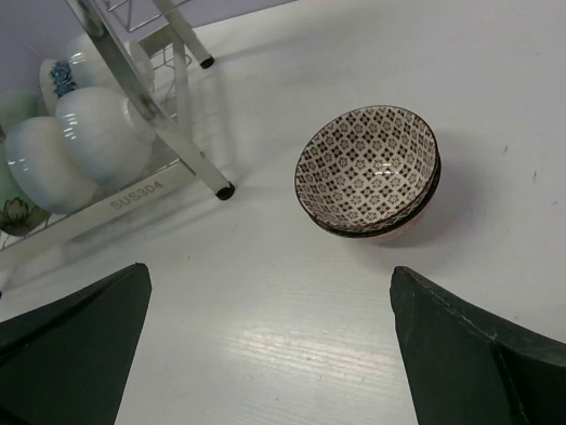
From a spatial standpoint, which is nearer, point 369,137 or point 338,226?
point 338,226

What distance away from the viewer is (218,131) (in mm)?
559

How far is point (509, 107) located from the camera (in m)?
0.40

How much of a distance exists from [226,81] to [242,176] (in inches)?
7.17

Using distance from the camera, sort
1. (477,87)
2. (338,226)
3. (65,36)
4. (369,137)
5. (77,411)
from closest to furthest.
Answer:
(77,411) < (338,226) < (369,137) < (477,87) < (65,36)

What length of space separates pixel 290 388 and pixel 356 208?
16.5 centimetres

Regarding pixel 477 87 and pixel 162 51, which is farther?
pixel 162 51

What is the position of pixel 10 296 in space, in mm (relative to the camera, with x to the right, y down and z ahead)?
(-373, 116, 575)

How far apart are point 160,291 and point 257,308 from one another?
0.12 metres

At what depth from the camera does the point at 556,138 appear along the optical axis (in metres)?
0.36

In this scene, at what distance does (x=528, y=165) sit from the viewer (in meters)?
0.36

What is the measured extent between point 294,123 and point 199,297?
22.7 centimetres

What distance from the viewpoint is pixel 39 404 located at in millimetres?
84

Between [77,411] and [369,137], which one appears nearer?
[77,411]

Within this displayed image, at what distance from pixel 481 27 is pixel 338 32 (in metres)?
0.17

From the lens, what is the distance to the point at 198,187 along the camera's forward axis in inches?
20.48

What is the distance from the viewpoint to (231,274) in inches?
17.14

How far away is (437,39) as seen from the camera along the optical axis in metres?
0.48

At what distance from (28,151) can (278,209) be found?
10.76 inches

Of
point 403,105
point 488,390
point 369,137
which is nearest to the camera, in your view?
point 488,390

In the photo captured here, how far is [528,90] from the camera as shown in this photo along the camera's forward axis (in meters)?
0.40

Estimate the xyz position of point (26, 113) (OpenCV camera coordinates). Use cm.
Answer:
(-33.3, -12.9, 55.2)

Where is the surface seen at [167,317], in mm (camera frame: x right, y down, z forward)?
(-121, 110, 442)
